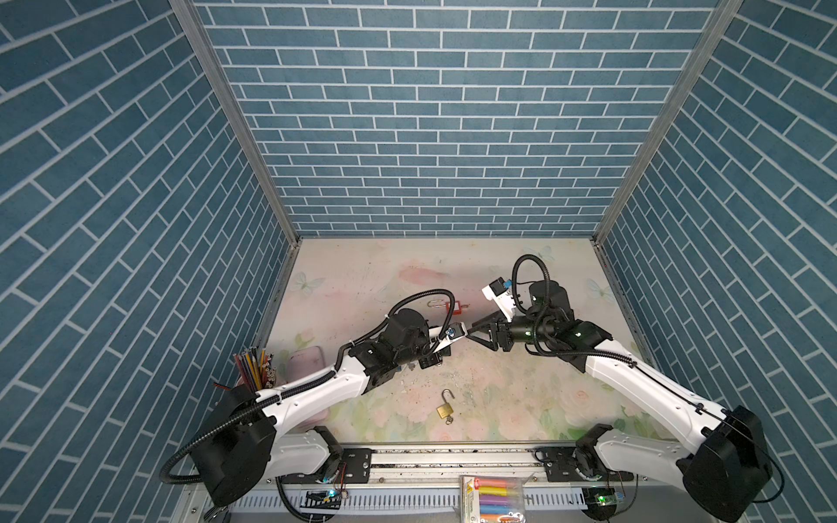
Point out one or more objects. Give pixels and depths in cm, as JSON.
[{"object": "large brass padlock", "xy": [445, 411], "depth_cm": 84.2}]
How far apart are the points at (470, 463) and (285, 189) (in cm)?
101.0
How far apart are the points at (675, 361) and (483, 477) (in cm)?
61.7
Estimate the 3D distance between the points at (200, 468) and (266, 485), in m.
0.39
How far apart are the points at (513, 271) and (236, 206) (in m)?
0.79
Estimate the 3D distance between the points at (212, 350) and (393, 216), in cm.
68.8
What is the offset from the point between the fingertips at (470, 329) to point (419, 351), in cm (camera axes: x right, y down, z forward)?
-11.5, 3.6, -5.1
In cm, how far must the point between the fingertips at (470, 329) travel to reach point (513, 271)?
18.2
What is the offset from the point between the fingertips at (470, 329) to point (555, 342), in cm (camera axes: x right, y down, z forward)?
14.0, -0.6, -15.1
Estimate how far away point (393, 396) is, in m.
0.86
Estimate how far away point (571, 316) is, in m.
0.62
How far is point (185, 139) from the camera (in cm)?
73.6
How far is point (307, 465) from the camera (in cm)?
59.9
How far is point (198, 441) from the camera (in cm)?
38.3
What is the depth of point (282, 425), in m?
0.44
